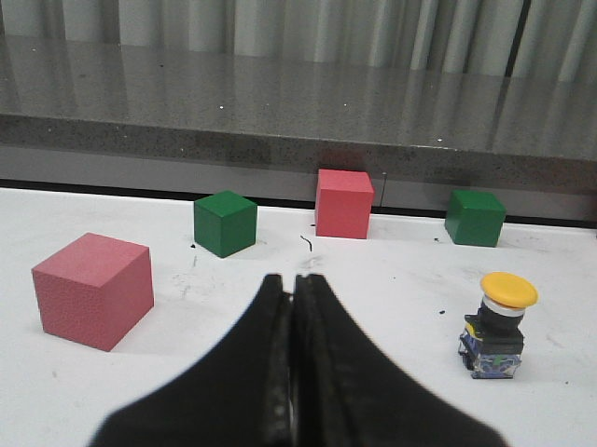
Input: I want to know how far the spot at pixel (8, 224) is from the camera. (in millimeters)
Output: 499mm
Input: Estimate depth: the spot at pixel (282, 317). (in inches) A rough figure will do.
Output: 4in
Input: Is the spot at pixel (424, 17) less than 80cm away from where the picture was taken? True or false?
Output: False
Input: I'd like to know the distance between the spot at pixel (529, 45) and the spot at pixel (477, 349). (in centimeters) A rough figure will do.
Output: 99cm
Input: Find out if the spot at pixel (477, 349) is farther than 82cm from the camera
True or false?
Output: False
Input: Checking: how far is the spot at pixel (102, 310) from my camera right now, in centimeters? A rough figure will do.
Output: 33cm
